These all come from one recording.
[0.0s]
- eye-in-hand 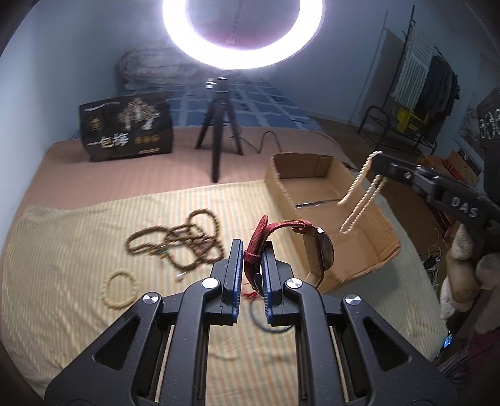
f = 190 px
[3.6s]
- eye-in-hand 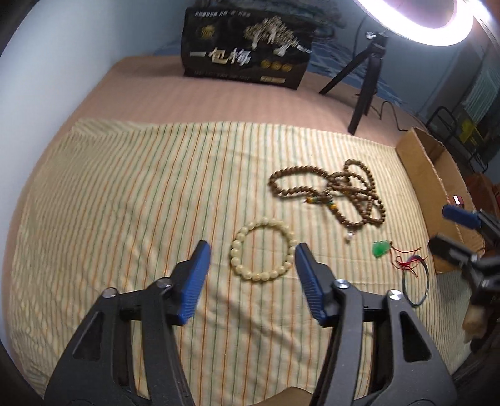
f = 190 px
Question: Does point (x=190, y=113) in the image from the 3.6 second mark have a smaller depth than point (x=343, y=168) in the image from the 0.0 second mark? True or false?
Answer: True

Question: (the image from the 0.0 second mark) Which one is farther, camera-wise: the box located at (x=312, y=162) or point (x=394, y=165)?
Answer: The box located at (x=312, y=162)

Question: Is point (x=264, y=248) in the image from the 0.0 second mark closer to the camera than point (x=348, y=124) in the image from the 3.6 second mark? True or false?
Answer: True

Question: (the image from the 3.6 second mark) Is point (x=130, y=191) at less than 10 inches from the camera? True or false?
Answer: True

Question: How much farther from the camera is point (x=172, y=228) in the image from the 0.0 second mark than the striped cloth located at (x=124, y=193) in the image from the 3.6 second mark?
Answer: 4.3 inches

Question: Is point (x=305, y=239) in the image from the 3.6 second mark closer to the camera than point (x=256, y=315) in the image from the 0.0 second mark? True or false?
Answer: True

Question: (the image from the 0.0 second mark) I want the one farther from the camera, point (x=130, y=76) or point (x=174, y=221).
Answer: Point (x=130, y=76)

